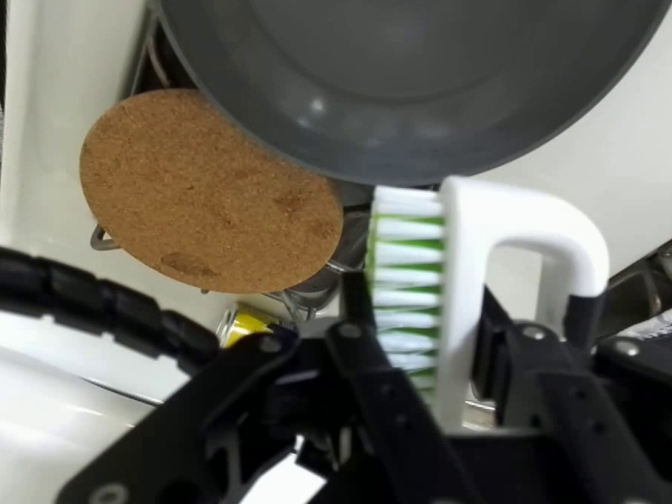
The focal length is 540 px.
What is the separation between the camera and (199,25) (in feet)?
0.823

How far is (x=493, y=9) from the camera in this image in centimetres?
28.6

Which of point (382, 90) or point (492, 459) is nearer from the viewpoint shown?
point (492, 459)

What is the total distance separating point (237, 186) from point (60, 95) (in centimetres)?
14.4

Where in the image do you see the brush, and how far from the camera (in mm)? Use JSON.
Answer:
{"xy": [461, 282], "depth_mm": 144}

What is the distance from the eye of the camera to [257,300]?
0.513 meters

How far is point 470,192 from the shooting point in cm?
14.6

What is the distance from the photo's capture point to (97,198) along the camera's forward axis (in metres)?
0.367

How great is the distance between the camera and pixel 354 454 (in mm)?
94

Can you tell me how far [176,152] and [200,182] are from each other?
25 millimetres

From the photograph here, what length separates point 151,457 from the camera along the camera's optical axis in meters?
0.085

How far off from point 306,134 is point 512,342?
0.202 m

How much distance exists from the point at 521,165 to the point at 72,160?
328mm

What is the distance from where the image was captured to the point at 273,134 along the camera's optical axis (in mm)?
283

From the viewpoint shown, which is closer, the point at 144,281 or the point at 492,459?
the point at 492,459

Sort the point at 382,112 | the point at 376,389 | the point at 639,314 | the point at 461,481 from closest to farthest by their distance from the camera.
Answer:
the point at 461,481, the point at 376,389, the point at 382,112, the point at 639,314

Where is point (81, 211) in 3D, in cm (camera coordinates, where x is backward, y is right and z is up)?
(-44.6, -21.4, 3.4)

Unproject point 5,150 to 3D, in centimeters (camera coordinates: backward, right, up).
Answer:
(-40.0, -25.0, 7.7)
